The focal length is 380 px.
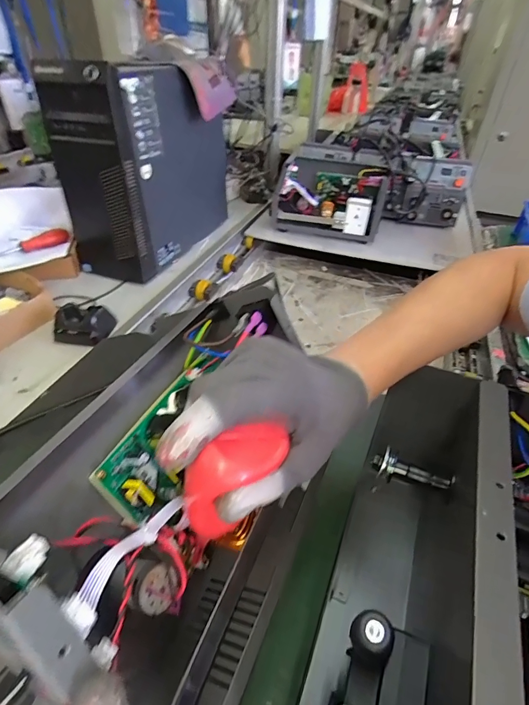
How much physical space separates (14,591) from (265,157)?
4.400 feet

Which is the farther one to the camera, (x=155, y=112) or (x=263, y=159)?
(x=263, y=159)

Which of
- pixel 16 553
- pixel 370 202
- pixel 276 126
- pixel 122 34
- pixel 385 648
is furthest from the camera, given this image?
pixel 122 34

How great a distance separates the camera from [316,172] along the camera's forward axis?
3.415ft

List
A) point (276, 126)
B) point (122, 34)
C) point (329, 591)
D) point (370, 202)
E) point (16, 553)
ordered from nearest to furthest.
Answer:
point (16, 553), point (329, 591), point (370, 202), point (276, 126), point (122, 34)

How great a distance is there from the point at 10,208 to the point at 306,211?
28.00 inches

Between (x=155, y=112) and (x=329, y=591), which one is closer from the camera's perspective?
(x=329, y=591)

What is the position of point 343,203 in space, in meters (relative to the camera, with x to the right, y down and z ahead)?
(0.214, -0.402, 1.038)

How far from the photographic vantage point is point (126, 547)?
206mm

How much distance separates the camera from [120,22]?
1212 millimetres

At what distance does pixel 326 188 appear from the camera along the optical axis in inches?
40.80

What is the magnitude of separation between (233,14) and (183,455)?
182.7 cm

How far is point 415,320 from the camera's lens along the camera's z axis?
290 millimetres

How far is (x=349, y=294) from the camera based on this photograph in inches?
38.00

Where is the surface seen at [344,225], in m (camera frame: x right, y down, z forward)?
(0.214, -0.340, 1.024)

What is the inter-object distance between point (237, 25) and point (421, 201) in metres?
1.131

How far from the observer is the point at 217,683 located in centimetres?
23.8

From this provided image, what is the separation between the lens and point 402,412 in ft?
1.167

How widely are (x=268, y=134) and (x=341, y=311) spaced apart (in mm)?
600

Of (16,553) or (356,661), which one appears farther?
(356,661)

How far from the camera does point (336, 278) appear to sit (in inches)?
40.60

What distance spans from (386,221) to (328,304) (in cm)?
43.8

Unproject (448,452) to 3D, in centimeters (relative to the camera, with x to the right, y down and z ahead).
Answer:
(17.2, 9.4, 35.9)
